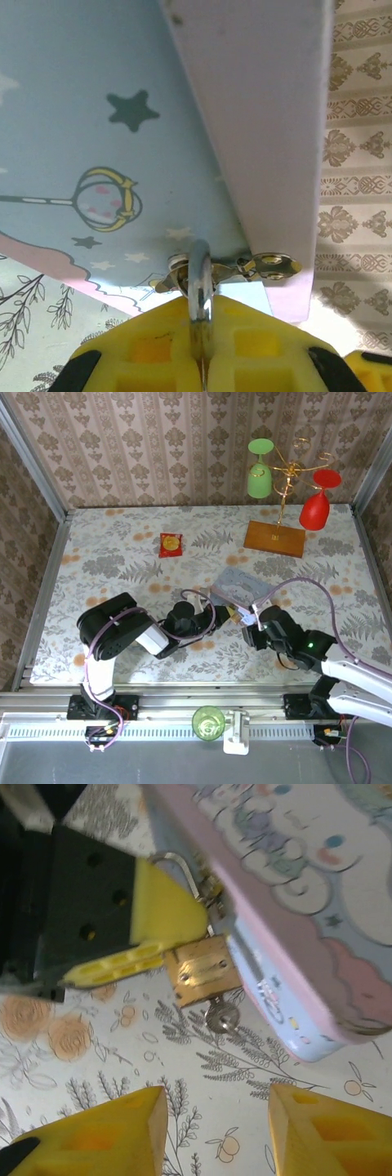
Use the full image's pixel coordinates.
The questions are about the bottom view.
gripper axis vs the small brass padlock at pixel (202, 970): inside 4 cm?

yep

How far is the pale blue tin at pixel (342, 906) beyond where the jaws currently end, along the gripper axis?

1.6 in or so.

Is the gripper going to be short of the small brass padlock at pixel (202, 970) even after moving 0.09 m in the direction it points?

nope

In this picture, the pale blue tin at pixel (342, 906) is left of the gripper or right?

Right, judging by the image.

